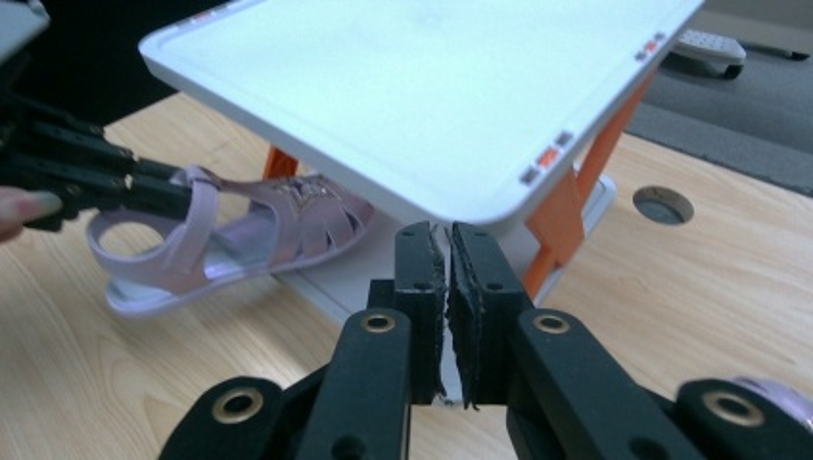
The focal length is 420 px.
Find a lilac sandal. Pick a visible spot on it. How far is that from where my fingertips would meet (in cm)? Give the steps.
Where the fingertips would meet: at (438, 254), depth ≈ 11.2 cm
Lilac sandal: at (305, 221), depth ≈ 28.2 cm
Ahead = object depth - fingertip depth = 28.2 - 11.2 = 17.0 cm
Right of the fingertips ≈ -7.6 cm
Down from the fingertips ≈ -1.2 cm
Total distance = √(ahead² + right² + down²) = √(17.0² + (-7.6)² + (-1.2)²) = 18.7 cm
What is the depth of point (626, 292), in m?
0.309
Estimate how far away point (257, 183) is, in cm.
27.1
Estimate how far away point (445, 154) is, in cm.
16.0
